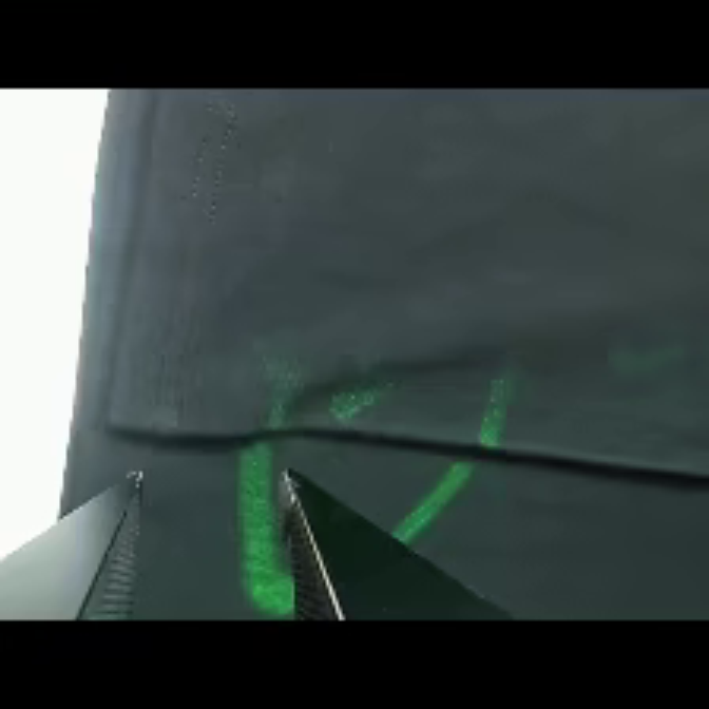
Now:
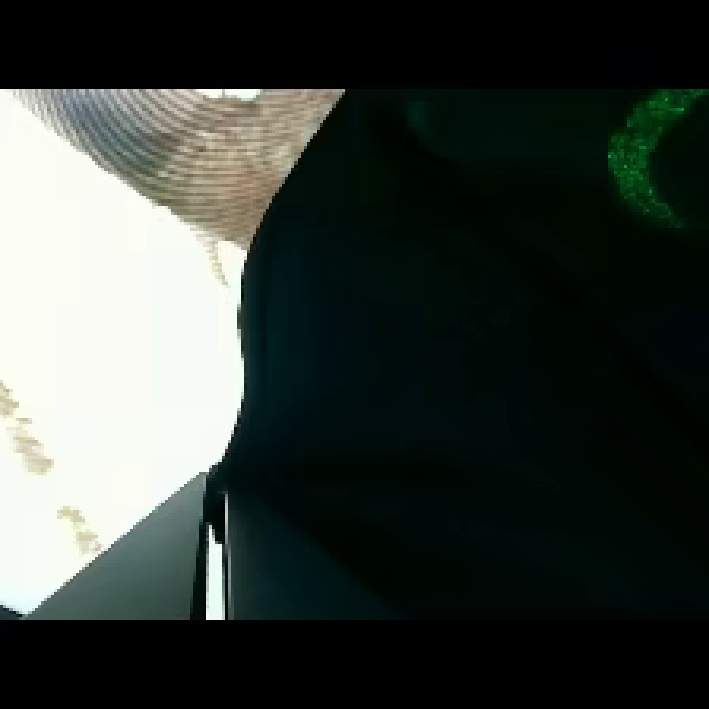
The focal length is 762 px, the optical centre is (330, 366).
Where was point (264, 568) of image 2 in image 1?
on the gripper
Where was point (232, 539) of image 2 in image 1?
on the gripper
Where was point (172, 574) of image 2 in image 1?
on the gripper
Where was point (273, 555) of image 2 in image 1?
on the gripper
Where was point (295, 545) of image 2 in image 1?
on the gripper
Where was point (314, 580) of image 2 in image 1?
on the gripper
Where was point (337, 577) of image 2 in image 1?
on the gripper
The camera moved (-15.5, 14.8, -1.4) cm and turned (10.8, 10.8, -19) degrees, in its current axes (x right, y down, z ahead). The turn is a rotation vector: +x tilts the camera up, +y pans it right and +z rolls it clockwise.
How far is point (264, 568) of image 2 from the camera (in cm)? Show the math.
Same point in image 1: it moves with the camera, so can't triangulate
Depth by eye ≈ 11.4 cm
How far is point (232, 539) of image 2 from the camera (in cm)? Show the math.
Same point in image 1: it moves with the camera, so can't triangulate
Depth by eye ≈ 12.8 cm
